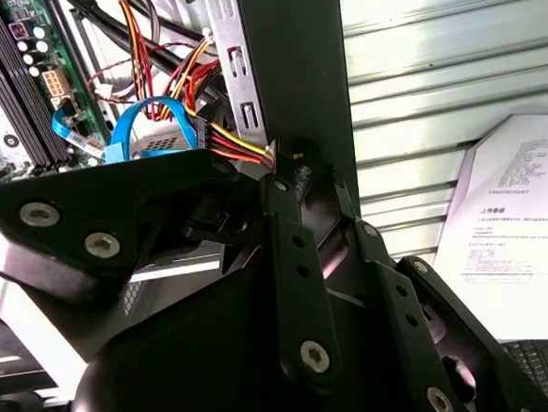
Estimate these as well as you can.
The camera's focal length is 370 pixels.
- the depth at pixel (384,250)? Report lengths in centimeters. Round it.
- around 12 cm
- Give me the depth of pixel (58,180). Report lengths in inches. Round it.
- around 3 in
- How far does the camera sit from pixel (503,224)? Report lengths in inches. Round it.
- around 15 in
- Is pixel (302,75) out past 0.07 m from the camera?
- yep
